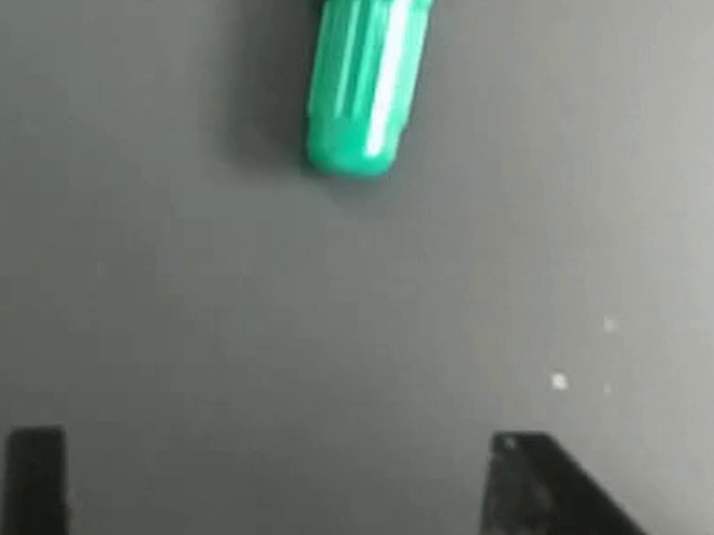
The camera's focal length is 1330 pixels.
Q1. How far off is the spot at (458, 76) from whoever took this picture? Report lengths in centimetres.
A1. About 24 centimetres

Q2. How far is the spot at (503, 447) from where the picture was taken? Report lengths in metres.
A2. About 0.17 metres

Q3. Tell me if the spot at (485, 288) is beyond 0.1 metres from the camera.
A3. Yes

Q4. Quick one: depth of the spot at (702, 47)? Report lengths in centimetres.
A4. About 25 centimetres

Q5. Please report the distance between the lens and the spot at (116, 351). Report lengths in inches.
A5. About 9 inches

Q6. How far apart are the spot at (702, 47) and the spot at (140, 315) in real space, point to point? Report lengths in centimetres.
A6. About 11 centimetres

